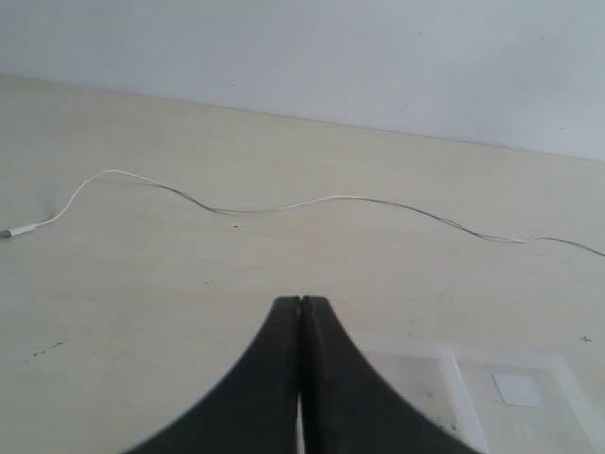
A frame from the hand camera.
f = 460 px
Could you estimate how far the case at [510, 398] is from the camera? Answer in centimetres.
~33.4cm

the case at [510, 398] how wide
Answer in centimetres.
~3.1cm

